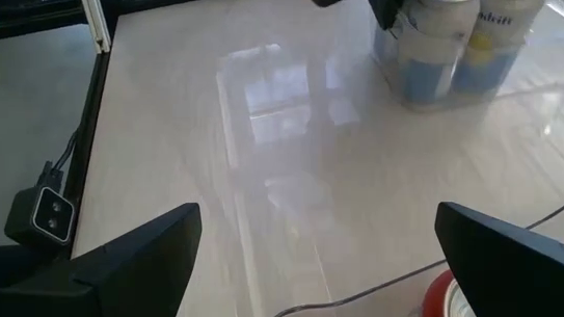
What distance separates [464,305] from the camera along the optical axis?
0.153 m

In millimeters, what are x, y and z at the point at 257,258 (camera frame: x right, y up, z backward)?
(-22, -90, -305)

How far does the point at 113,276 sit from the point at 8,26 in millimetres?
737

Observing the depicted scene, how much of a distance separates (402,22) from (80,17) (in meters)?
0.557

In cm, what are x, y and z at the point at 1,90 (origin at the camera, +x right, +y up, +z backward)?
(-40.9, 9.9, -50.0)

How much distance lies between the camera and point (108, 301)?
63 mm

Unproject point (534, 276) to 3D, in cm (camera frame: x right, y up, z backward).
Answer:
(5.3, -2.5, -6.8)

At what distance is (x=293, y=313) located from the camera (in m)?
0.273

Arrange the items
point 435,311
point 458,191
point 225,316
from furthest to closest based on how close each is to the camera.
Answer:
point 458,191 → point 225,316 → point 435,311

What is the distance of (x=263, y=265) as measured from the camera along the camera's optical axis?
301mm

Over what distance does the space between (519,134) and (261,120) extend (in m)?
0.289

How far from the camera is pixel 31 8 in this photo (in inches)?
24.22

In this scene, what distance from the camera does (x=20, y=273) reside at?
0.309m

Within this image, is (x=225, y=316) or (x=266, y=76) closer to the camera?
(x=225, y=316)

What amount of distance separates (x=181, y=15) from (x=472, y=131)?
1.613 feet

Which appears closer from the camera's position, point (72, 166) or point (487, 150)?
point (487, 150)

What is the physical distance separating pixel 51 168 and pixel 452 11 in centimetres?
42.2

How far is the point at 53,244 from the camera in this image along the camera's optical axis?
0.308 meters

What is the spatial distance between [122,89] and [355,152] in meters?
0.334

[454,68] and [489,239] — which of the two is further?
[454,68]

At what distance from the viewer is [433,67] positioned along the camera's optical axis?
1.137 ft

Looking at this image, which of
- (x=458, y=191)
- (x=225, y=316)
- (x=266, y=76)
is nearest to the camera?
(x=225, y=316)

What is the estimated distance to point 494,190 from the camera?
1.053ft
